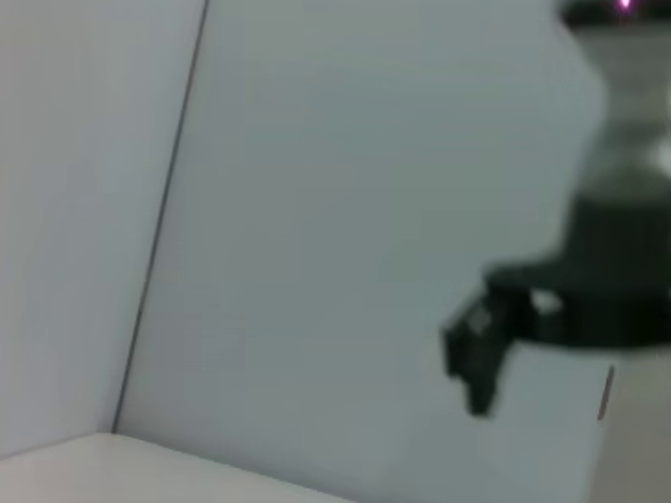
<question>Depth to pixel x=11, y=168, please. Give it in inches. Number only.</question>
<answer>29.1</answer>
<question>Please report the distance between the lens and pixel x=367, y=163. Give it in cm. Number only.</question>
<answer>90.9</answer>
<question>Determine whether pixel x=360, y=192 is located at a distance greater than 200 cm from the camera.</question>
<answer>Nope</answer>
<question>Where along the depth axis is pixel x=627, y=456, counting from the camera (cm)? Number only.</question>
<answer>196.0</answer>
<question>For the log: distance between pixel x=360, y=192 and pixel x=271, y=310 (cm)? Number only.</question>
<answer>12.1</answer>
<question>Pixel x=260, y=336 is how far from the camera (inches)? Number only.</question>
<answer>36.3</answer>
